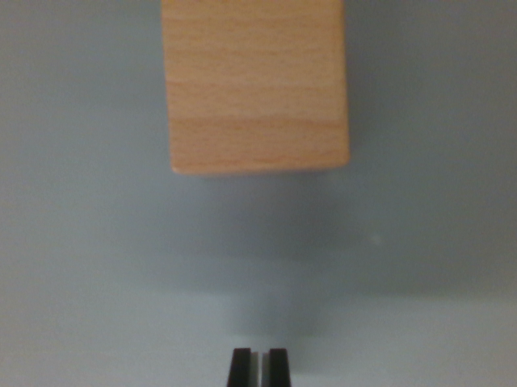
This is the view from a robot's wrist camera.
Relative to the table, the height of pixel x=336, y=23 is 0.041 metres.
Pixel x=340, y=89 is 0.041 metres above the table.
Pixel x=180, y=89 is 0.041 metres above the table.
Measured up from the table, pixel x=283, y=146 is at 0.041 metres.
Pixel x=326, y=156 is 0.041 metres above the table.
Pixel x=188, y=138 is 0.041 metres above the table.
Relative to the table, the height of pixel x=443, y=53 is 0.000 metres.
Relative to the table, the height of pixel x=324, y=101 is 0.041 metres.
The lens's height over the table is 0.161 metres.
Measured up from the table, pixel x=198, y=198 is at 0.000 metres.
